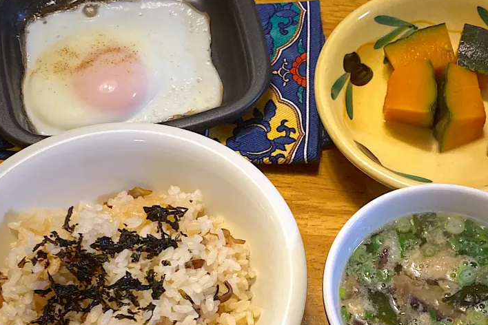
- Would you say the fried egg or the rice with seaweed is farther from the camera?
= fried egg
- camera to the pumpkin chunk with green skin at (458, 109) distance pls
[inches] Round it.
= 16
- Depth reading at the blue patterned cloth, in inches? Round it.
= 17
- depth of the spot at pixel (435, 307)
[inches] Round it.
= 14
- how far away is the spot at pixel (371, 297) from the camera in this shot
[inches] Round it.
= 14
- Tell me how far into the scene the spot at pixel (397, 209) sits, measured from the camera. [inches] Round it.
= 14
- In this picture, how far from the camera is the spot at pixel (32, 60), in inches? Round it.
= 18
